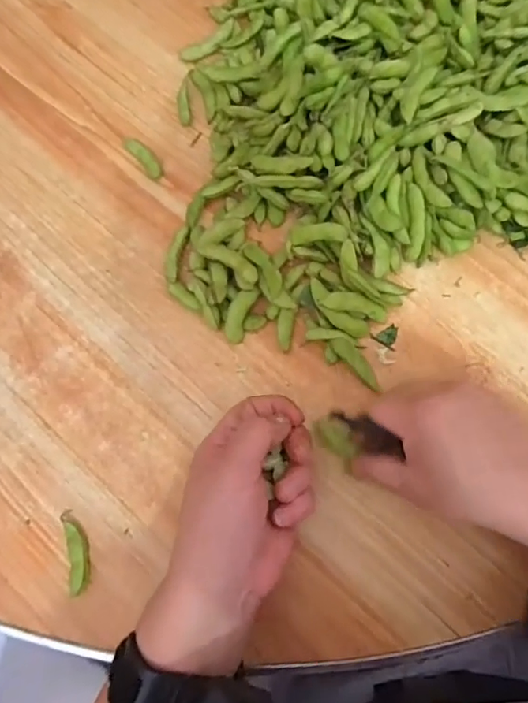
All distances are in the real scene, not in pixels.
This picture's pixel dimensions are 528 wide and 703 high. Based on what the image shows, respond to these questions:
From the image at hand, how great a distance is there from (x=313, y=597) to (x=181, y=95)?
41.5cm

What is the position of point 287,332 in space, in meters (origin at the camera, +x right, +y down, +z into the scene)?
(0.018, -0.014, 0.374)

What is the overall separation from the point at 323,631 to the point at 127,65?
494mm

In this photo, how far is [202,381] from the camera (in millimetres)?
377

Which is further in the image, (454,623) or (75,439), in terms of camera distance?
(75,439)

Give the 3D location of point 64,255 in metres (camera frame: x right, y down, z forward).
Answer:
(-0.160, -0.078, 0.421)

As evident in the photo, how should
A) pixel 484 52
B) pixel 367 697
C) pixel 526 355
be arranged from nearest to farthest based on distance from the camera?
1. pixel 367 697
2. pixel 526 355
3. pixel 484 52

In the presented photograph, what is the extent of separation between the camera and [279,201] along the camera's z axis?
1.290 feet

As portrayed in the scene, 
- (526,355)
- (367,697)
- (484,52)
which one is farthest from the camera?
(484,52)

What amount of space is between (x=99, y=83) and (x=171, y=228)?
0.172 meters

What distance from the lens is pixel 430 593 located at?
0.319 meters

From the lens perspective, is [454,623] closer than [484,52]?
Yes

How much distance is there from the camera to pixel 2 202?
43.9 centimetres

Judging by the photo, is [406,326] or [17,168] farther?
[17,168]

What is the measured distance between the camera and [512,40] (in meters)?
0.380

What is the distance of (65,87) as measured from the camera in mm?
470

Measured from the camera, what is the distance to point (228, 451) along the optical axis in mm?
289

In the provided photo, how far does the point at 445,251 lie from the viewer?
37.0 centimetres

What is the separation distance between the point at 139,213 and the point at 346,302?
0.620 ft

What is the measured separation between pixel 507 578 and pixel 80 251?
0.395 m

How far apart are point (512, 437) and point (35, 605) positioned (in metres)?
0.321

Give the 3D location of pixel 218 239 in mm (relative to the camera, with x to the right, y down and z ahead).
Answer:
(-35, -87, 393)

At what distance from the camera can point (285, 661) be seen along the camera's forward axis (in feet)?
1.045
